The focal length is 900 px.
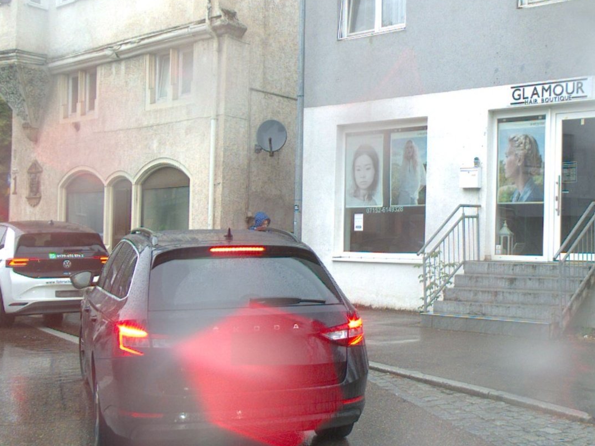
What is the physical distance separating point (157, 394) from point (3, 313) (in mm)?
9028

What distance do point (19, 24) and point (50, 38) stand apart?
87 cm

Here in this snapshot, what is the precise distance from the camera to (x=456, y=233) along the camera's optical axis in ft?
48.8

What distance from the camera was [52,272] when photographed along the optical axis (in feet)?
44.4

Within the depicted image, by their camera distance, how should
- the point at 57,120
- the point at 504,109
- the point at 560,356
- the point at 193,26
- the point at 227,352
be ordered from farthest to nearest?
the point at 57,120
the point at 193,26
the point at 504,109
the point at 560,356
the point at 227,352

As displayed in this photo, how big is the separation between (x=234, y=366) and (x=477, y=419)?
2685 mm

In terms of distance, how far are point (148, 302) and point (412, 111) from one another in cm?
1097

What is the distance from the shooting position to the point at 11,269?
44.2 ft

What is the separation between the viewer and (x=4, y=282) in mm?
13477

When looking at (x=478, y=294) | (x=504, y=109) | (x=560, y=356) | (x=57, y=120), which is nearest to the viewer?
(x=560, y=356)

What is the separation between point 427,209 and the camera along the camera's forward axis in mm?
15262

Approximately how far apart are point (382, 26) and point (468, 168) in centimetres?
340

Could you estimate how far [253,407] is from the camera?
5.31m

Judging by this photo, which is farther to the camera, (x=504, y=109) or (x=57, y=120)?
(x=57, y=120)

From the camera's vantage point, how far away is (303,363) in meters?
5.43

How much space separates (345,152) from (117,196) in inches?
314

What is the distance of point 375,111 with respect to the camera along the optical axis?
1627 cm

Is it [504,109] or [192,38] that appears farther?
[192,38]

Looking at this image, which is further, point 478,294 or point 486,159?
point 486,159

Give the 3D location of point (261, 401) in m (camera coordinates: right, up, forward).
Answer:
(-0.21, -1.01, 5.37)

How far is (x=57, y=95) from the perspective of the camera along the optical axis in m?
24.7

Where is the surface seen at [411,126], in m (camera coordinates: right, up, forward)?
(2.02, 1.63, 15.83)

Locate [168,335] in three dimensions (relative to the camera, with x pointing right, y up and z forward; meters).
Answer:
(-0.76, -0.64, 5.42)
